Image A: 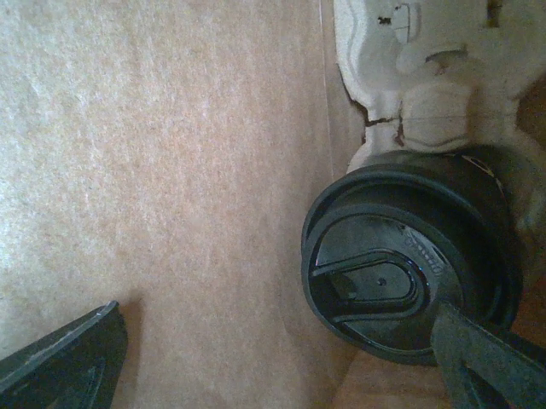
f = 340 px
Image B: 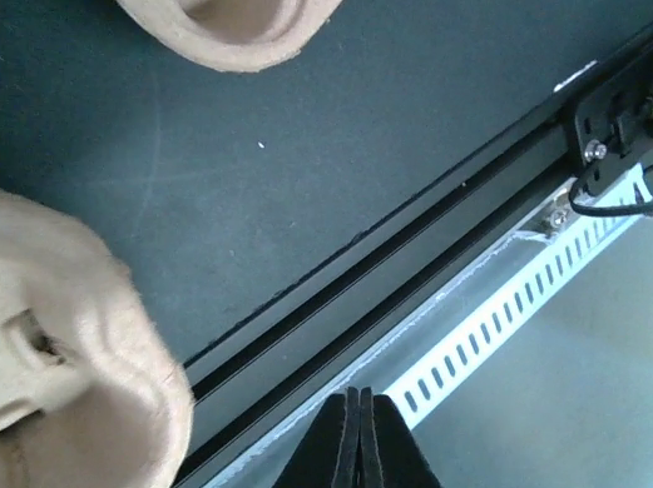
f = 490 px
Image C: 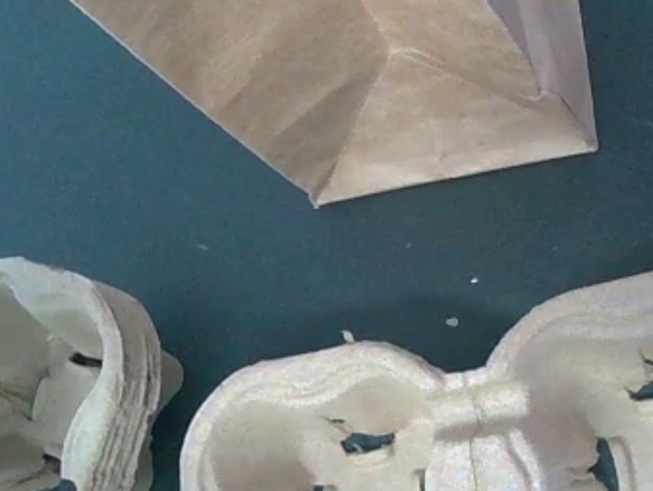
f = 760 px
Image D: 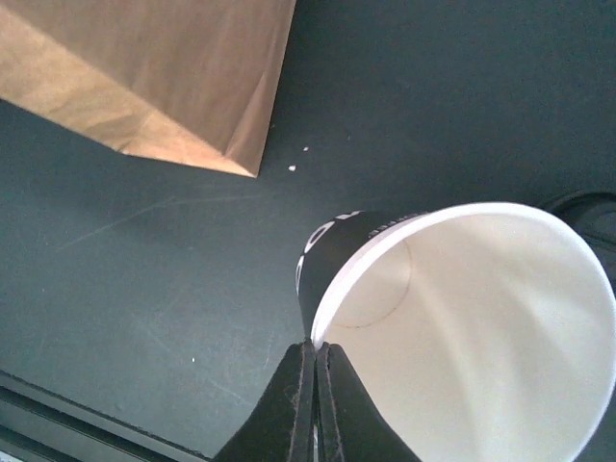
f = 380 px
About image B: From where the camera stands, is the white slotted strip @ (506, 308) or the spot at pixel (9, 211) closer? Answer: The spot at pixel (9, 211)
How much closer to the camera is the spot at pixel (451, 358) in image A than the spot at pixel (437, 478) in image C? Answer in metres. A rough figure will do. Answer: 0.14 m
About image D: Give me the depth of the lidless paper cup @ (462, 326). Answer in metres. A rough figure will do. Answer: About 0.15 m
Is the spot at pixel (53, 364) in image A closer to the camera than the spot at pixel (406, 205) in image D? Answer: Yep
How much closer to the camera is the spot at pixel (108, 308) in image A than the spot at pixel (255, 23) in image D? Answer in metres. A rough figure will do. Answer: 0.12 m
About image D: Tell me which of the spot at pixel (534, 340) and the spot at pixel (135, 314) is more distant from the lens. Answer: The spot at pixel (135, 314)
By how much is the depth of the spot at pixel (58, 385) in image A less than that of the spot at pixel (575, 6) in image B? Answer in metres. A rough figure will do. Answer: 0.22 m
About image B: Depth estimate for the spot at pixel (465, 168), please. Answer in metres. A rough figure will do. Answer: About 0.28 m
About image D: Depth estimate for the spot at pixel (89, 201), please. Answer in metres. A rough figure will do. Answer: About 0.31 m
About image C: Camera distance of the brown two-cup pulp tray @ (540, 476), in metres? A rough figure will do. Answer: About 0.21 m
